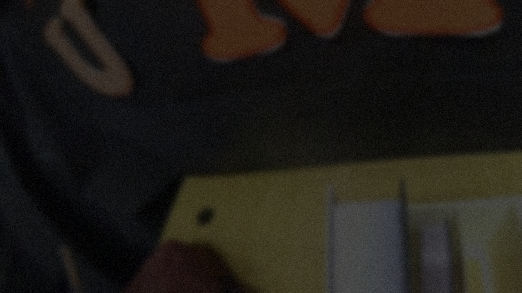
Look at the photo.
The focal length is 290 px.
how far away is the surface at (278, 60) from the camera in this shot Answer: Around 34.1 centimeters
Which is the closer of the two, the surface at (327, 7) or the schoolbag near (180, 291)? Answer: The surface at (327, 7)
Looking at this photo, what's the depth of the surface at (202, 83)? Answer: Around 41.6 centimeters
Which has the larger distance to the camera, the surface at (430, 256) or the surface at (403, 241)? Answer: The surface at (430, 256)
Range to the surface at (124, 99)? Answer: Around 50.8 centimeters
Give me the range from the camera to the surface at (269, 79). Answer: Around 37.6 centimeters
